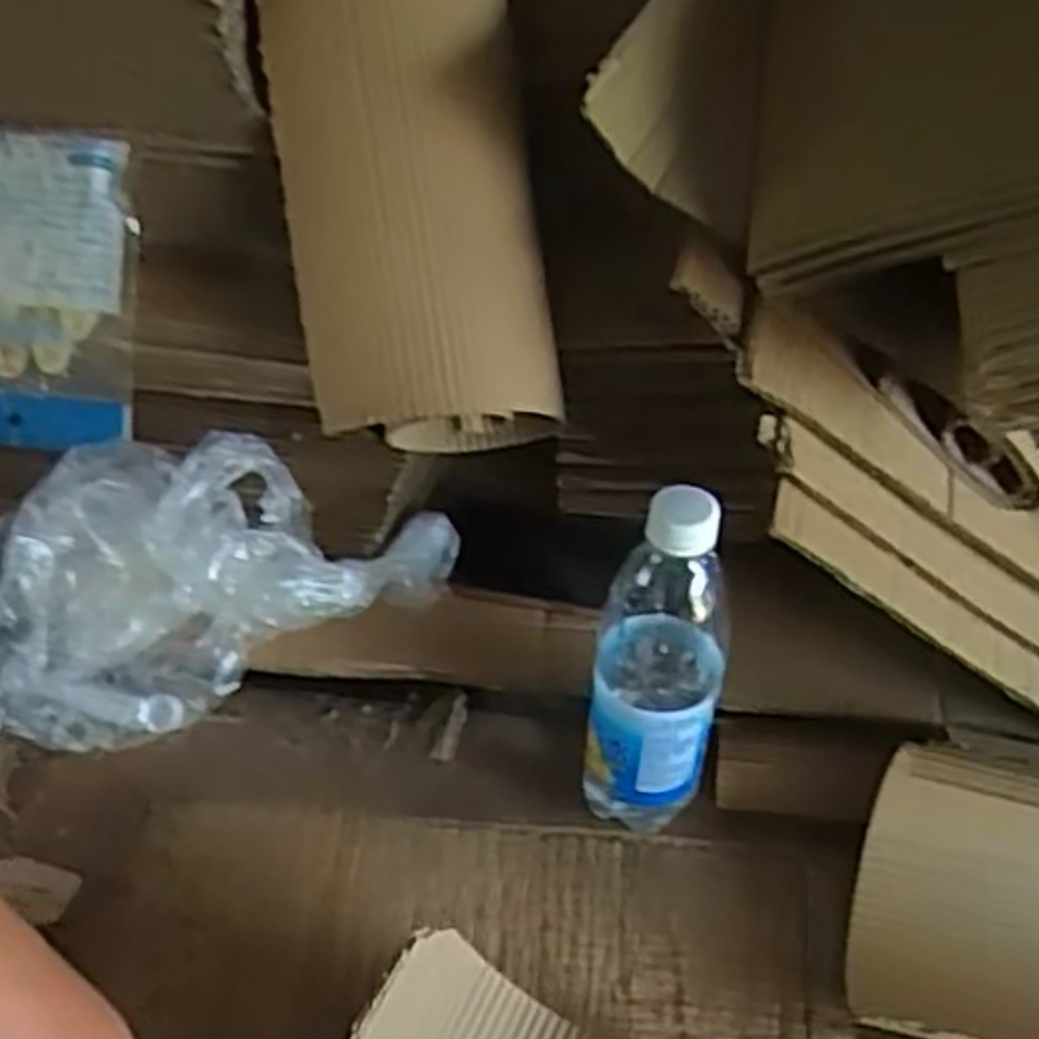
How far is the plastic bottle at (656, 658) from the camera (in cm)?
60.4
